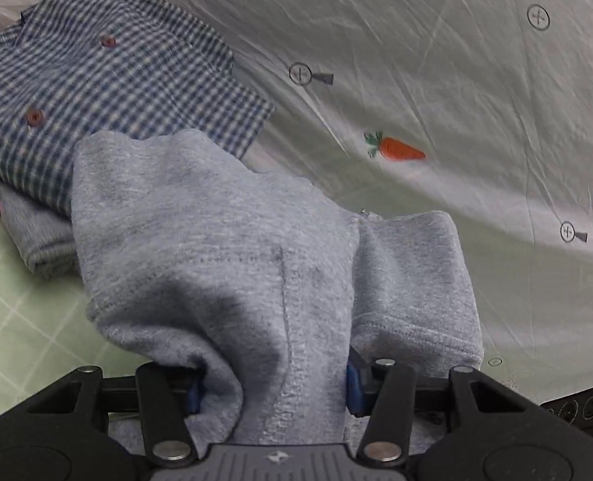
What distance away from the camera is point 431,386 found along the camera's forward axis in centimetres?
9.3

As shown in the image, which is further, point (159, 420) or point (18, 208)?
point (18, 208)

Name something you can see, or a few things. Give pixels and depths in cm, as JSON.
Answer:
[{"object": "blue checked shirt", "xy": [86, 82], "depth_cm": 20.0}, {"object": "white carrot-print sheet", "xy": [469, 106], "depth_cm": 35.7}, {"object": "folded grey sweatshirt", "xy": [230, 250], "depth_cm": 9.8}]

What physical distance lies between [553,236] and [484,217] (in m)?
0.12

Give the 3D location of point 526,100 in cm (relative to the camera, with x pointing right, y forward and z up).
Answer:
(26.6, 32.6, 16.5)

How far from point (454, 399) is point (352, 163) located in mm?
384

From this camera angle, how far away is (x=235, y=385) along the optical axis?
0.10m

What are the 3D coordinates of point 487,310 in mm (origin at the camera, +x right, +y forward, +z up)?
(324, 534, -113)

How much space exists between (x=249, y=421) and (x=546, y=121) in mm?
439

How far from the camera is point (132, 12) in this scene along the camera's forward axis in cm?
24.2

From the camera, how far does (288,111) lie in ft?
1.36

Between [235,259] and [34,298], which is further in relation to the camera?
[34,298]

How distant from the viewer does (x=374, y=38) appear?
13.39 inches

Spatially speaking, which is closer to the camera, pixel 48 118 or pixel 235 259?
pixel 235 259

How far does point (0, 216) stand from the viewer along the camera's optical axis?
0.675ft

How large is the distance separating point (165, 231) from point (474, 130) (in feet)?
1.28

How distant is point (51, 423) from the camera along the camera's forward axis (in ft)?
0.19

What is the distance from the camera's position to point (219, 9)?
34.6 cm
